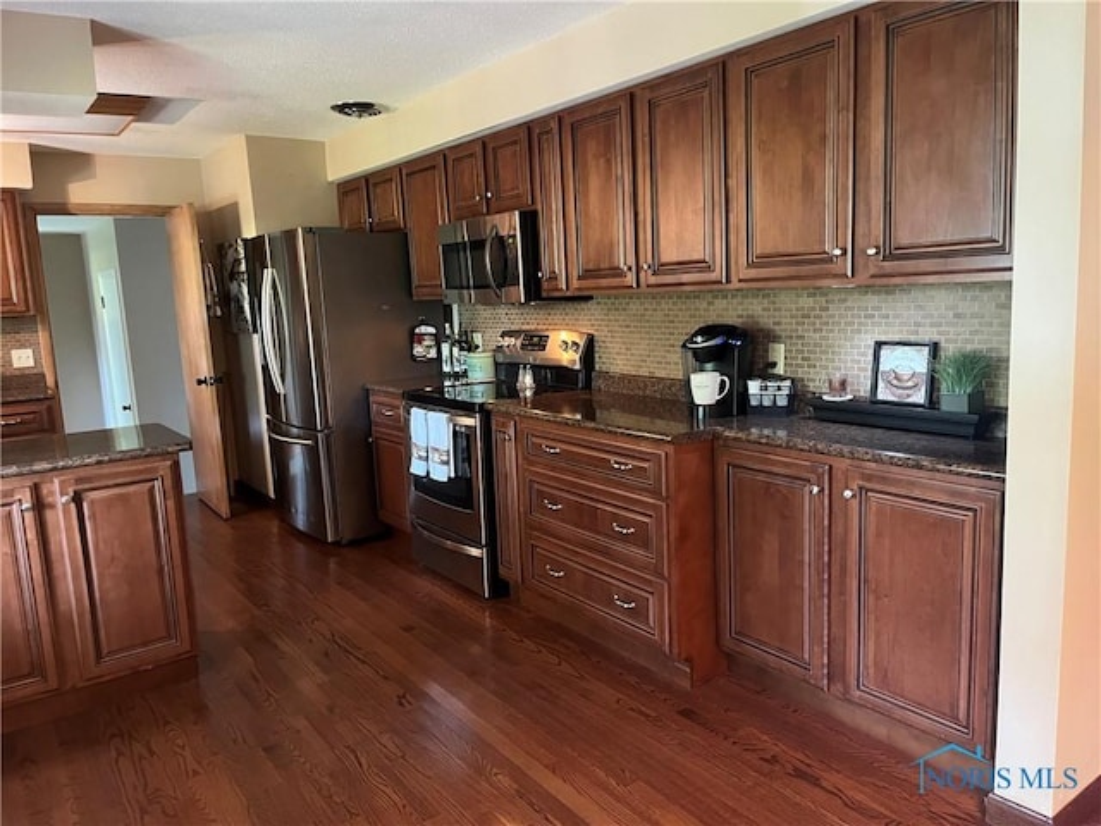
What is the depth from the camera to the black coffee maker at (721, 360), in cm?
293.9
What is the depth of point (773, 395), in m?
2.887
